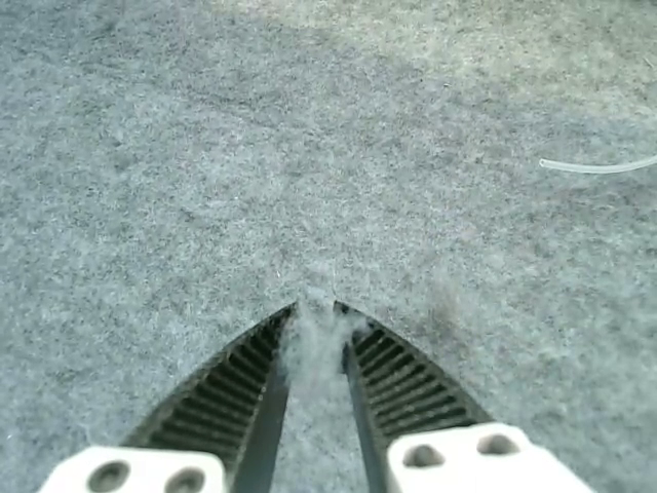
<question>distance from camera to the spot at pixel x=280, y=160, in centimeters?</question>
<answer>20.6</answer>
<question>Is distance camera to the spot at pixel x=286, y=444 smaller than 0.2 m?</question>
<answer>Yes.</answer>
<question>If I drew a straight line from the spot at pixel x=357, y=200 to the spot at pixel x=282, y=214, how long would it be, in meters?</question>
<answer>0.032</answer>
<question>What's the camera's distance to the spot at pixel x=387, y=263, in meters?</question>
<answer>0.185</answer>
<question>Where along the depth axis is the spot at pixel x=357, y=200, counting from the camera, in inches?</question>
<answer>7.7</answer>
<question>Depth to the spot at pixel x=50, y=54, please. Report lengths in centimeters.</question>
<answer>23.6</answer>
